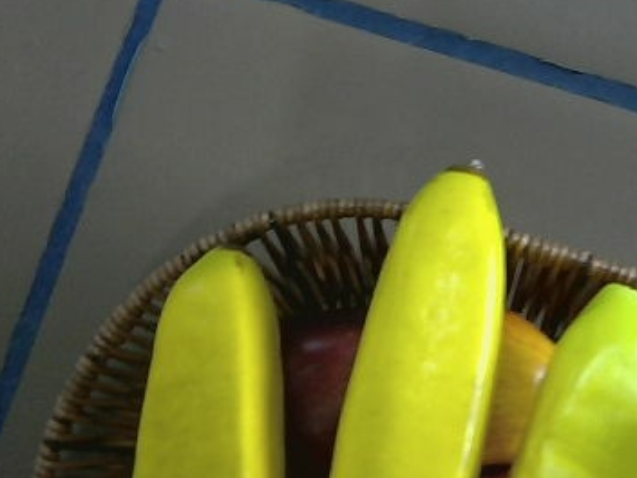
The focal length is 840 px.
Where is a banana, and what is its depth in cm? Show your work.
Pixel: (409, 439)
Opposite edges: (356, 359), (492, 381)
Apparent size = sqrt((492 - 356)^2 + (381 - 359)^2) = 138 px
Actual size: about 3.8 cm
Depth = focal length * actual size / apparent size = 840 * 3.8 / 138 = 23.1 cm
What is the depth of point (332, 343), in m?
0.27
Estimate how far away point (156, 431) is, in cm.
23.5
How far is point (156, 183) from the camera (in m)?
0.35
